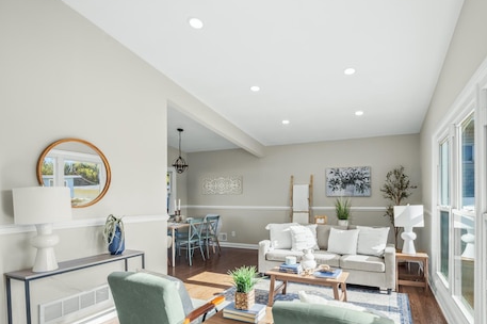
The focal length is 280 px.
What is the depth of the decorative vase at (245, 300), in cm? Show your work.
Edges: (235, 307), (254, 288)
Physical size ≈ 17.5 cm
Apparent size = √((254 - 235)² + (307 - 288)²) = 27 px
Distance = focal length × physical size / apparent size = 280 × 17.5 / 27 = 181.5 cm
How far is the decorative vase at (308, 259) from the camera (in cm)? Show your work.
Edges: (308, 248), (308, 270)
Physical size ≈ 26.5 cm
Apparent size = 270 - 248 = 22 px
Distance = focal length × physical size / apparent size = 280 × 26.5 / 22 = 337.3 cm
